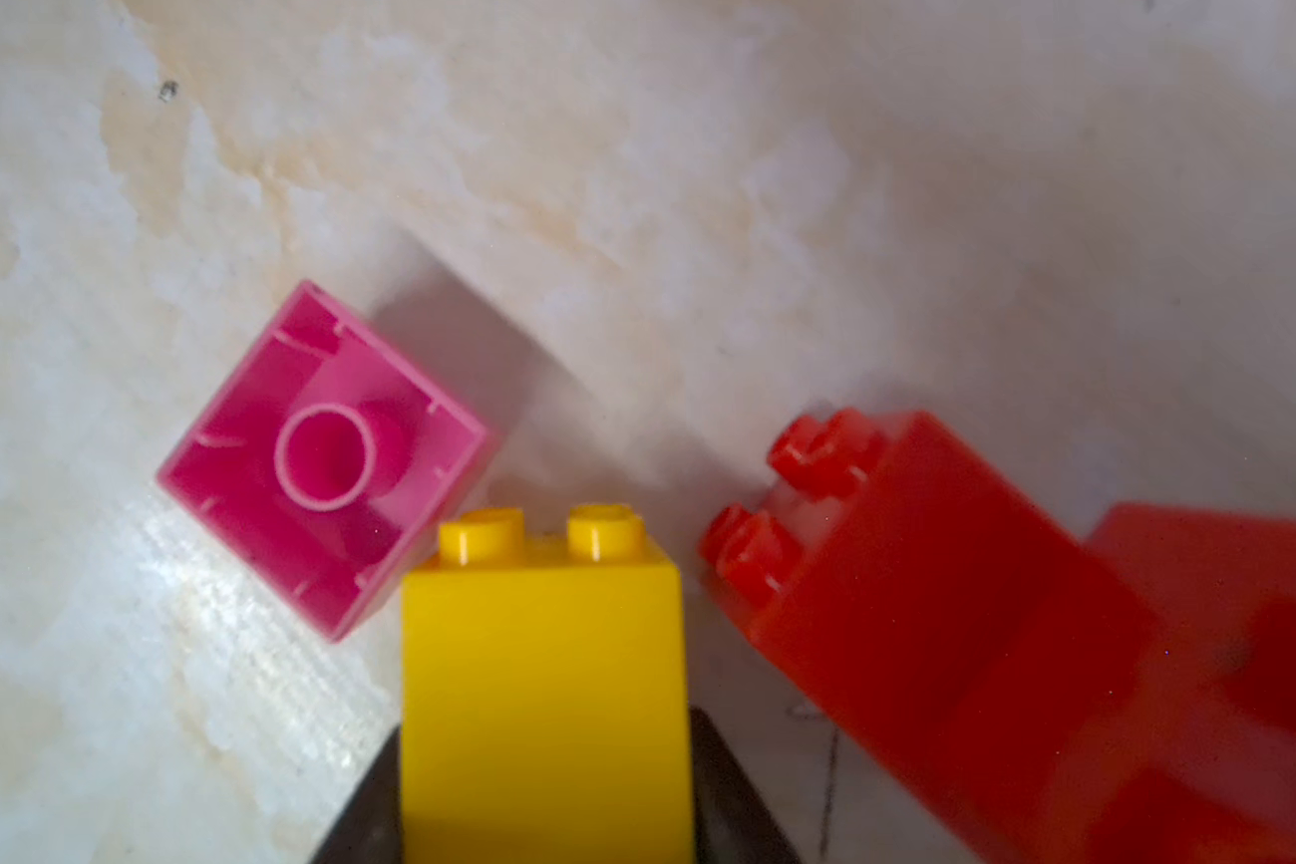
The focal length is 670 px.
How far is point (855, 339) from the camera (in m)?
0.108
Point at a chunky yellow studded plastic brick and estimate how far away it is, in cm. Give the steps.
Pixel: (544, 655)
Endpoints: (402, 735), (687, 734)
Size in the image = √((687 − 402)² + (735 − 734)²) = 285 px
Physical size ≈ 3.2 cm
Distance = focal length × physical size / size in the image = 670 × 3.2 / 285 = 7.5 cm
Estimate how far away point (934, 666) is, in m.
0.073
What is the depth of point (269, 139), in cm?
11.8
